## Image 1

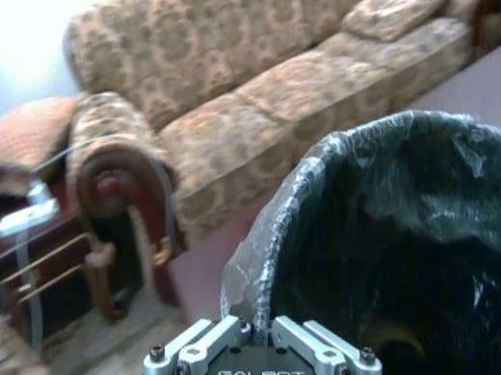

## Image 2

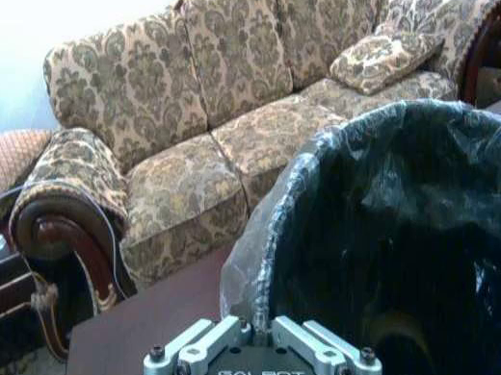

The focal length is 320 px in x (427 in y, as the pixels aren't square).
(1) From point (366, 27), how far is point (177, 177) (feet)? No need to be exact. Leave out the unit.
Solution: 4
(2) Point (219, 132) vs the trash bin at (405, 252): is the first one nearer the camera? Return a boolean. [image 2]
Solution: false
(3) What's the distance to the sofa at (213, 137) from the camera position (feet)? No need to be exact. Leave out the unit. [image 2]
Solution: 6
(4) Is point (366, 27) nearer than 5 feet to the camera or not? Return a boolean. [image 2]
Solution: false
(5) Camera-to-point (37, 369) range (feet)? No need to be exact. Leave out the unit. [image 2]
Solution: 5
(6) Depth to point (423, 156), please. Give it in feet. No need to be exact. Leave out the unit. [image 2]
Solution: 1
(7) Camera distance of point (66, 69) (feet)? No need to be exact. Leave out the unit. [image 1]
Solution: 6
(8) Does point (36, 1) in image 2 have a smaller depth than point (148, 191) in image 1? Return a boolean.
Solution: false
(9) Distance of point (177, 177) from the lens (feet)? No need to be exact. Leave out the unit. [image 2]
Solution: 5
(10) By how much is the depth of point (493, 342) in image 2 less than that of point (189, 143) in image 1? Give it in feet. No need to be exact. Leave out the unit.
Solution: 4
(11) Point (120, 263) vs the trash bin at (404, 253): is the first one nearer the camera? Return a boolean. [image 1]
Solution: false
